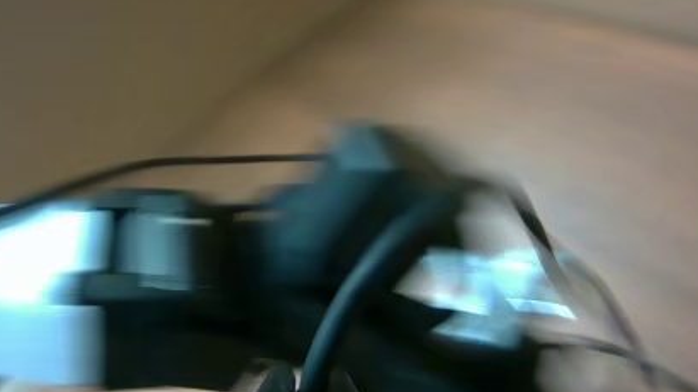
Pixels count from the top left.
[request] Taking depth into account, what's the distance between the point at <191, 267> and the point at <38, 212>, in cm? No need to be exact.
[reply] 6 cm
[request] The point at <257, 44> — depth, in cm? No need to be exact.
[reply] 87 cm
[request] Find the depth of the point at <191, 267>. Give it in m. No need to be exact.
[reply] 0.20 m
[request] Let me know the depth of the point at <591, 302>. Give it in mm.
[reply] 442 mm
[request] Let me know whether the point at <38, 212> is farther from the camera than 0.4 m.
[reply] no
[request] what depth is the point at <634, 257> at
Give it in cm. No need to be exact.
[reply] 45 cm
